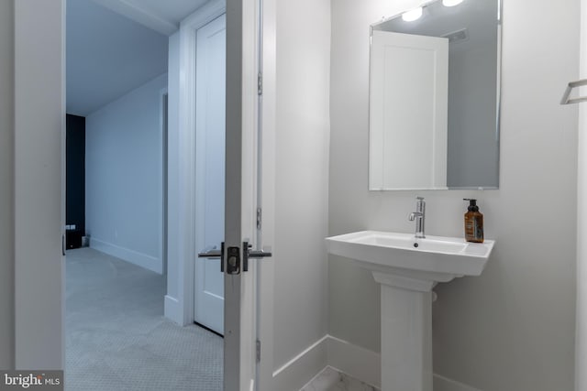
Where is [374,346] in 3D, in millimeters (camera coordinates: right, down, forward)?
(466, 868, 1526)

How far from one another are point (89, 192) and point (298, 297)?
213 inches

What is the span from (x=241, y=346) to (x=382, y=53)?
163 cm

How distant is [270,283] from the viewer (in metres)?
1.29

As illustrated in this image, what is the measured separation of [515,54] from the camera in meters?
1.18

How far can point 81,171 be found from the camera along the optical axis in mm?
5203

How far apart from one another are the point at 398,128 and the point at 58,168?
1.52 m

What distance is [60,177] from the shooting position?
74 cm

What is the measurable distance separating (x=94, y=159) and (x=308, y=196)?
5.13m

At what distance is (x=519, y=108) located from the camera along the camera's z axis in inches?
46.1

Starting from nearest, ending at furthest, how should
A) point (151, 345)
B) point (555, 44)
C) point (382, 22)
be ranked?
point (555, 44), point (382, 22), point (151, 345)

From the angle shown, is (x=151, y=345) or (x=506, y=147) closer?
(x=506, y=147)

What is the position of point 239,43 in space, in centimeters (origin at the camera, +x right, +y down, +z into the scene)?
(-13, -37, 65)

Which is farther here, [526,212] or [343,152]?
[343,152]

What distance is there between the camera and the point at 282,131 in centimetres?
139

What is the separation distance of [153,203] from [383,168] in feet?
10.5

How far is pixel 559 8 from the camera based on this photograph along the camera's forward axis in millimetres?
1081

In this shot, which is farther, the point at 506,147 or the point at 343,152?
the point at 343,152

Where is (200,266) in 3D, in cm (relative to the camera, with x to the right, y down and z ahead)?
(-75, 58, 214)

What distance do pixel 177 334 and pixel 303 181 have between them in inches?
60.6

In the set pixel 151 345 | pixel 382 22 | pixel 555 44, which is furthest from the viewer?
pixel 151 345

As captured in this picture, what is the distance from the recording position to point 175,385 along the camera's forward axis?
1.48 m

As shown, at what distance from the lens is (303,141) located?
153 cm
